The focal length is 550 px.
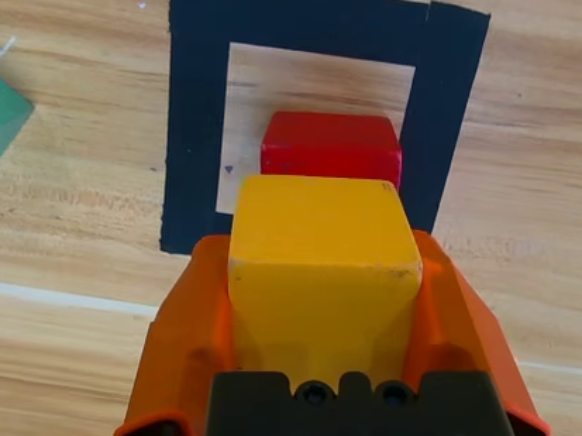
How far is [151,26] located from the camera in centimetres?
18.3

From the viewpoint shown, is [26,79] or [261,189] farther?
[26,79]

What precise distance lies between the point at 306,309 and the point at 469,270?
0.385 ft

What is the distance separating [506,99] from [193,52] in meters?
0.107

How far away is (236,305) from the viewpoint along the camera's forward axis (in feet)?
0.382

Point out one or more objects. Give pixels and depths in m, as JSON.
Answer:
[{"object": "red cube", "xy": [330, 146], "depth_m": 0.157}, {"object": "yellow cube", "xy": [323, 249], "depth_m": 0.116}]

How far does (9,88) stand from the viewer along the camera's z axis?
19.3cm

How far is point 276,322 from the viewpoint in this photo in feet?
0.389

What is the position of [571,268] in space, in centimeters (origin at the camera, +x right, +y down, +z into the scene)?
(10.8, 1.9, 21.1)

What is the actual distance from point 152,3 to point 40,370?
169 millimetres

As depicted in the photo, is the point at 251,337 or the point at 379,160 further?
the point at 379,160

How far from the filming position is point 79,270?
0.737 ft

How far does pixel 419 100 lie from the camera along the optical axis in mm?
188

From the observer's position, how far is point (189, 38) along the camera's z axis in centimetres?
18.4

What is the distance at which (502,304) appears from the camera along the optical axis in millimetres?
219

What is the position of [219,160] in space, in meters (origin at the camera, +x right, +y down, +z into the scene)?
(-0.026, -0.021, 0.202)

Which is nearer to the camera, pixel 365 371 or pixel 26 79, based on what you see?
pixel 365 371

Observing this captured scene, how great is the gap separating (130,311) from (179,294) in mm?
126
